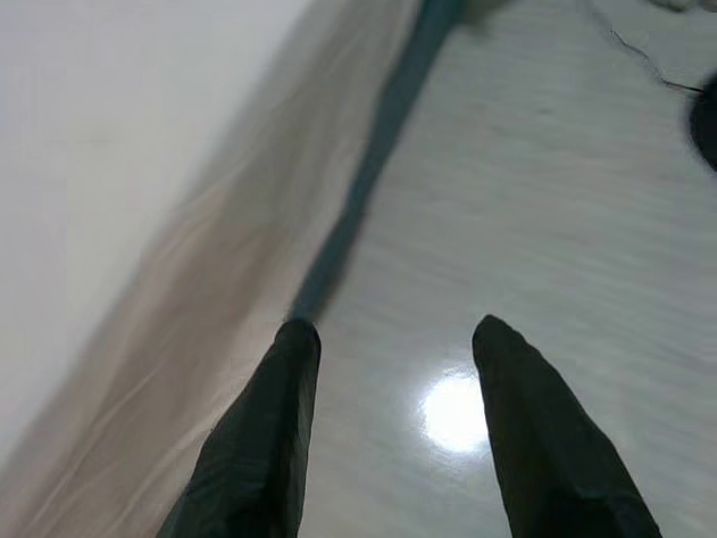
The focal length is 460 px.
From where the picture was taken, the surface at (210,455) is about 65 mm away.
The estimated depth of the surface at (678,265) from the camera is 804 mm.
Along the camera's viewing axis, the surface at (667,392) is 764 mm out.
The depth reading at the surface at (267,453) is 64 mm.
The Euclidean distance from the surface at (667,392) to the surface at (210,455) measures 899 mm.
